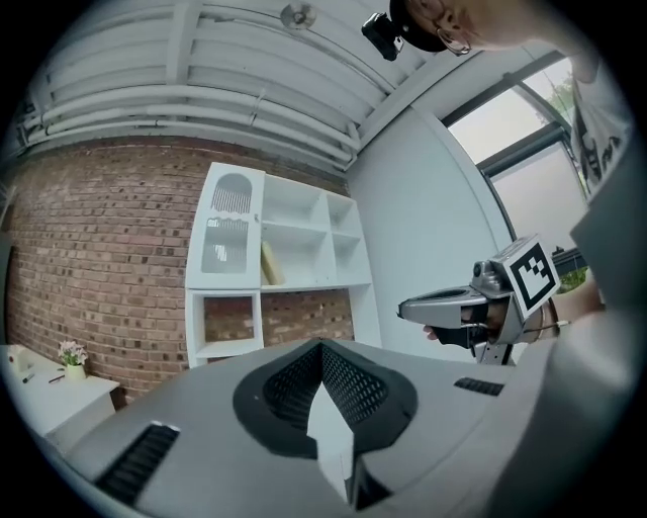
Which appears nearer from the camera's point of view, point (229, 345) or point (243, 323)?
point (229, 345)

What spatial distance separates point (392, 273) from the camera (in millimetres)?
1187

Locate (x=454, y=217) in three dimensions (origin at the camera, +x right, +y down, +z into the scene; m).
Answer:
(0.871, -0.285, 0.820)

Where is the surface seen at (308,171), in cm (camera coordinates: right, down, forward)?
(-16.3, -93.5, 148.5)

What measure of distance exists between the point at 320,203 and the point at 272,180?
13.97 inches

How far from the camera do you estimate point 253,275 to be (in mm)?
611

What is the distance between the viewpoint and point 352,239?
3.494 ft

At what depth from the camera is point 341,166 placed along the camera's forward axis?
1.540 meters

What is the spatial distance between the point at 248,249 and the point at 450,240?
1.197 metres

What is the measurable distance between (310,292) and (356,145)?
1448 millimetres

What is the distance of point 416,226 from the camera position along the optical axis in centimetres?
105.0

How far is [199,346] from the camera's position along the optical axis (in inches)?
19.22

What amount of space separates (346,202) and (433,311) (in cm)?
112.2

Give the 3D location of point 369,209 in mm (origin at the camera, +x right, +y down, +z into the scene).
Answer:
(447, -489, 1432)

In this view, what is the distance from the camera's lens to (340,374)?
77 millimetres

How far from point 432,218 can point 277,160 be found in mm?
1446

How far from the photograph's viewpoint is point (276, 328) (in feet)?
2.928

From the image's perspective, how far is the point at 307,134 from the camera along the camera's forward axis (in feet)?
4.001

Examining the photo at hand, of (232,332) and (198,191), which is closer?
(232,332)

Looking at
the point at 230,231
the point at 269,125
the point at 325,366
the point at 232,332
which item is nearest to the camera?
the point at 325,366

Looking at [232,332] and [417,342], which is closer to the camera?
[232,332]

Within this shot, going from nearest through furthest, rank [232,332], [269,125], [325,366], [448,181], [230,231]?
[325,366], [230,231], [232,332], [448,181], [269,125]

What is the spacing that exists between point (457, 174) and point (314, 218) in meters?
1.080
